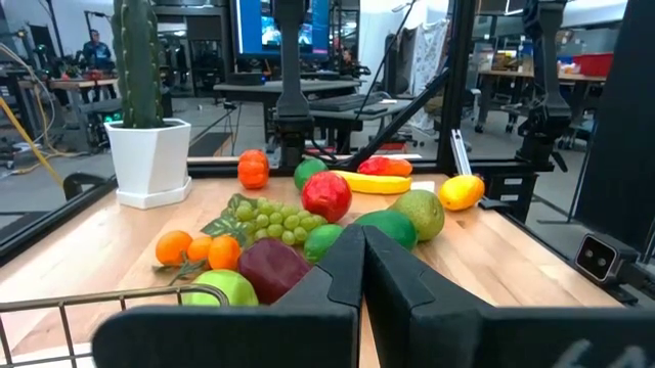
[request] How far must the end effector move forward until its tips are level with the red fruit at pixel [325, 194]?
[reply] About 37.1cm.
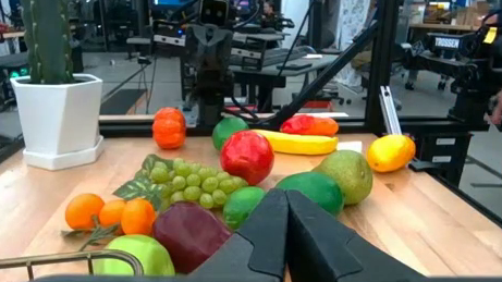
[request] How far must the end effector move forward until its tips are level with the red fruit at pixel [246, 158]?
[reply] About 36.8cm.
